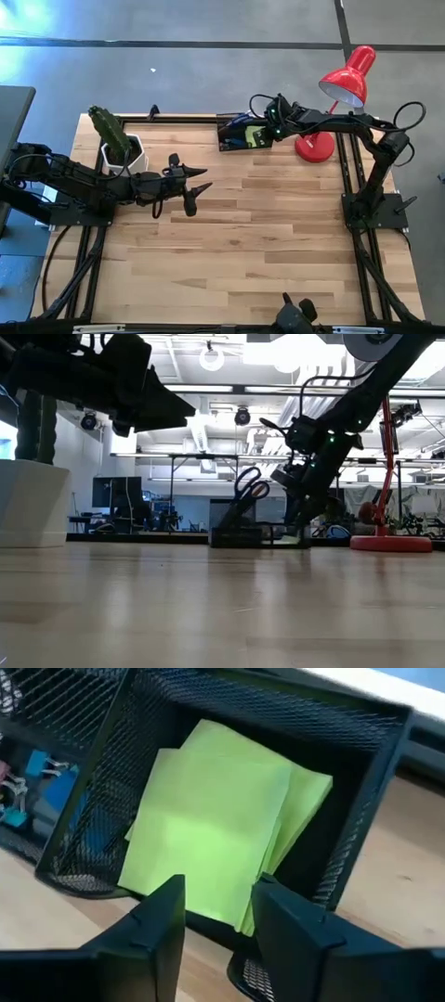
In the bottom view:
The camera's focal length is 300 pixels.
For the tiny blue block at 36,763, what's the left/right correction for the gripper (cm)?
10.6 centimetres left
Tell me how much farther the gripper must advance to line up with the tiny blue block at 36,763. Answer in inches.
3.5 inches
